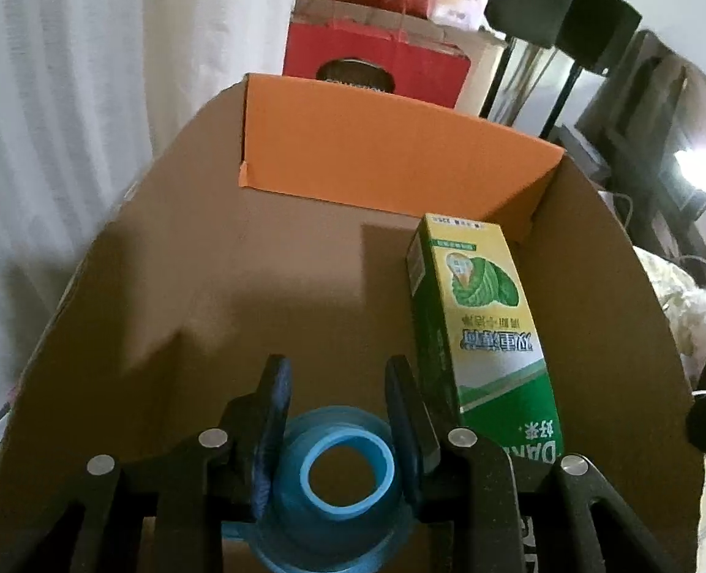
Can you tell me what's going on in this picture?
A black gripper holds a round blue object over a cardboard box that has a green and yellow carton inside, with a white curtain and some clutter in the background.
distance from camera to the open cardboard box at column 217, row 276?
It's roughly 0.223 m from the lens.
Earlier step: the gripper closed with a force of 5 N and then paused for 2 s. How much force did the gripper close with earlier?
It closed with a force of 5 N.
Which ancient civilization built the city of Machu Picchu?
The Inca
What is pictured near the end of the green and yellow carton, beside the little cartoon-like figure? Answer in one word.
Leaves
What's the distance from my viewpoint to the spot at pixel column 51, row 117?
I'd say 0.191 m.
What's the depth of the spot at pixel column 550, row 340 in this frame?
I'd estimate 0.237 m.
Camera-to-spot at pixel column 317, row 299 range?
Estimated at 0.230 m.
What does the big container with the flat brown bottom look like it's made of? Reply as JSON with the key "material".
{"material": "cardboard"}
